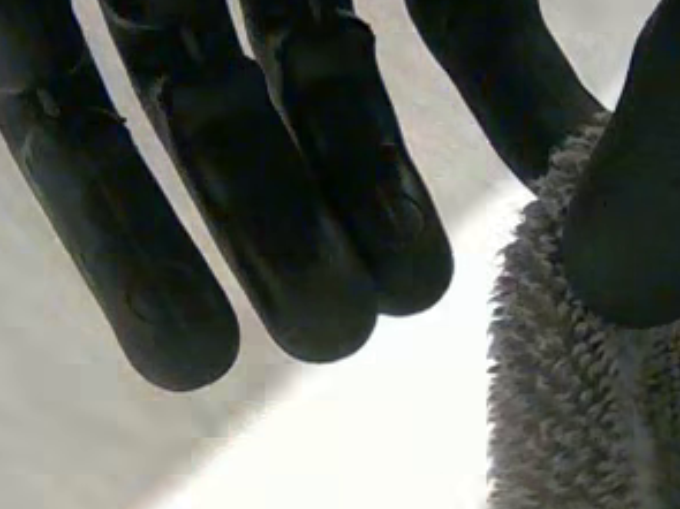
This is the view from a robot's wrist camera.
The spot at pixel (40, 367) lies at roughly 58.0 centimeters from the camera.
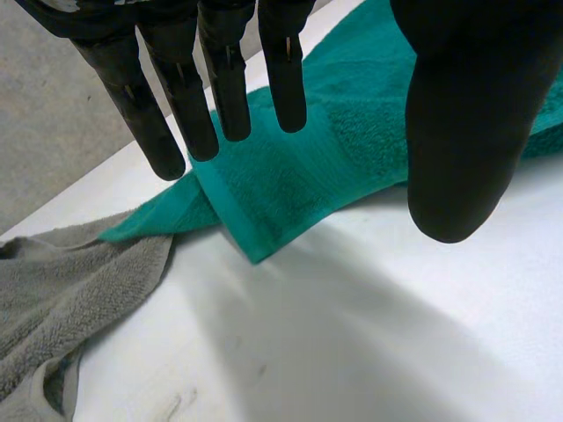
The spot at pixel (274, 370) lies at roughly 16.3 centimeters from the camera.
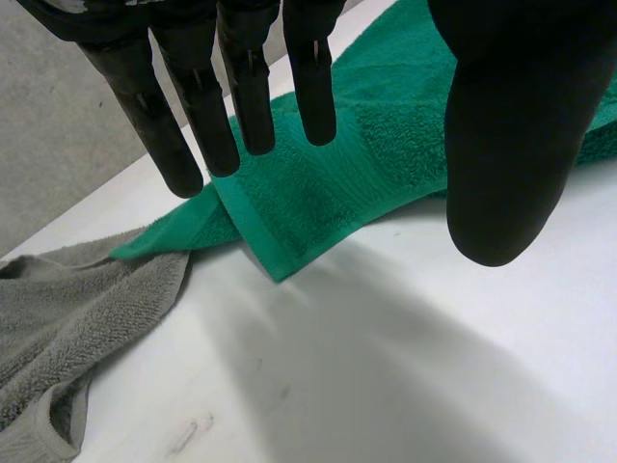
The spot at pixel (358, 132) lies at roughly 21.3 centimeters from the camera.
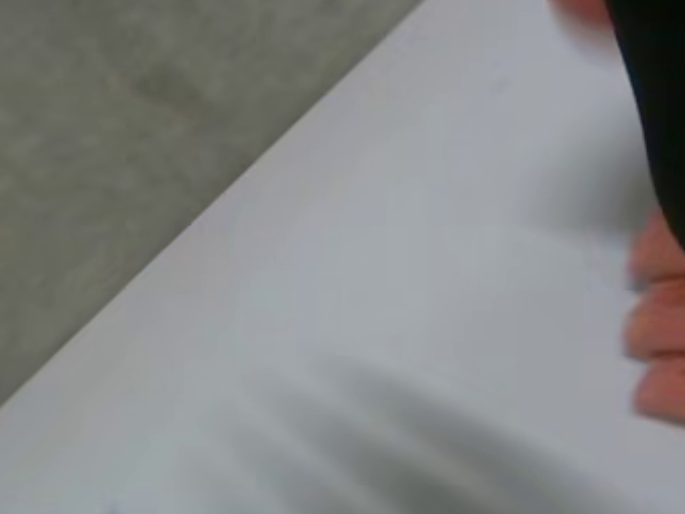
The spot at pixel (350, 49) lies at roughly 74.4 centimeters from the camera.
